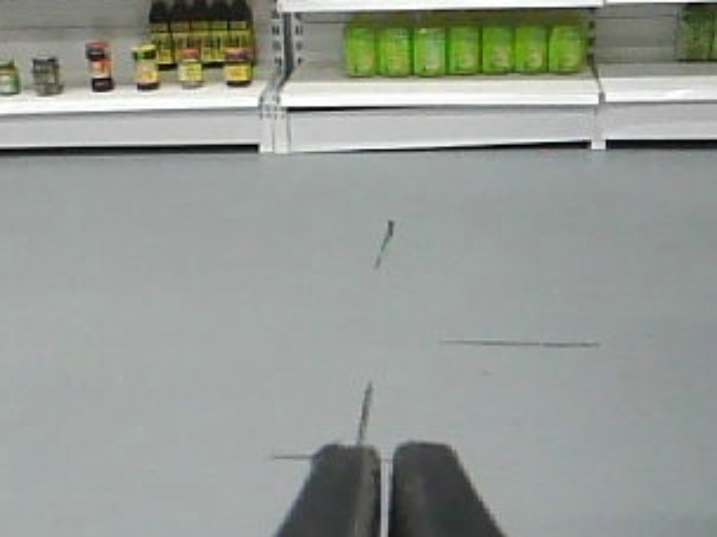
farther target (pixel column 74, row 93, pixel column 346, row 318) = Pixel column 74, row 93.
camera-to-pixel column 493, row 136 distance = 11 feet.
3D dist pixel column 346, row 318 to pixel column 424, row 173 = 3 feet.
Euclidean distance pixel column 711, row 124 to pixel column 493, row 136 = 2 feet.
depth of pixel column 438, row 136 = 11 feet.
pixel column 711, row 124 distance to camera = 11 feet.
